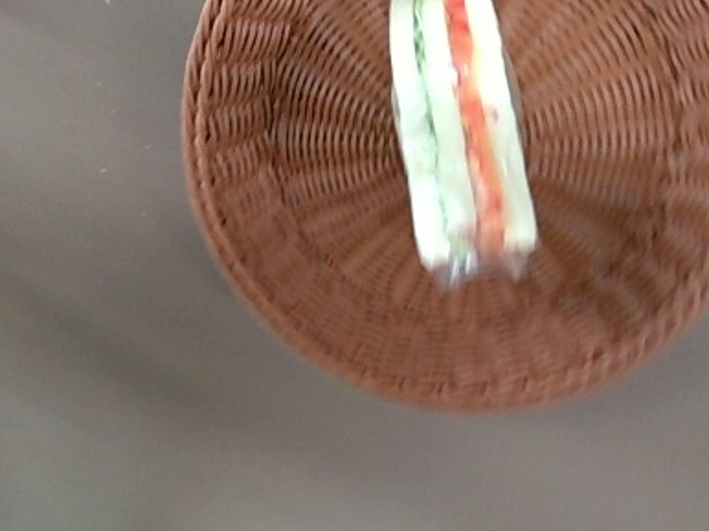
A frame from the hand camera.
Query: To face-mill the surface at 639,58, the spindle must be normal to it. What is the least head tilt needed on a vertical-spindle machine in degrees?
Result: 3
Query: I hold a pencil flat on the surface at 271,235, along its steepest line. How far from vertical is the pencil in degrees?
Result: 33
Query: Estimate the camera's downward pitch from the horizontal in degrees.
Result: 67
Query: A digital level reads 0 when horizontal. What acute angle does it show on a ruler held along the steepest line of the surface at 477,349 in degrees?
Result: 48
